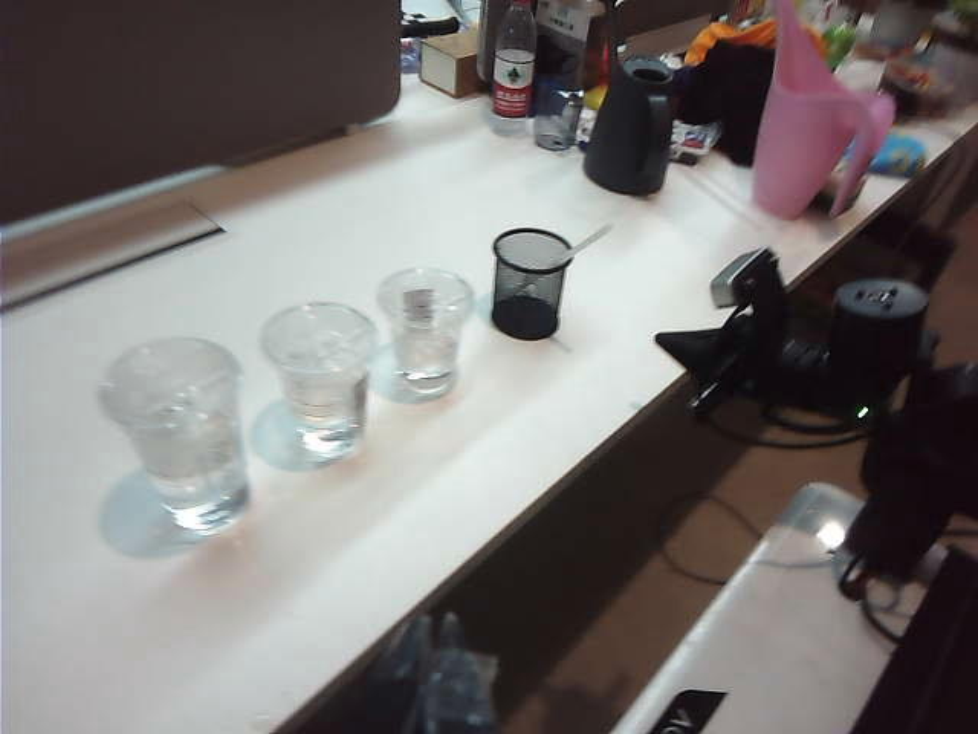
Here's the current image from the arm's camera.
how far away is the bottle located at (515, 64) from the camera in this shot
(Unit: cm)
114.0 centimetres
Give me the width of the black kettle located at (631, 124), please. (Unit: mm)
114 millimetres
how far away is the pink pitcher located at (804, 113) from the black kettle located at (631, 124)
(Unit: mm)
240 millimetres
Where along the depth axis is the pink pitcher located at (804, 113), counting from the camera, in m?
0.988 metres
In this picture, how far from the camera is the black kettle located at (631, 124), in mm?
1026 millimetres
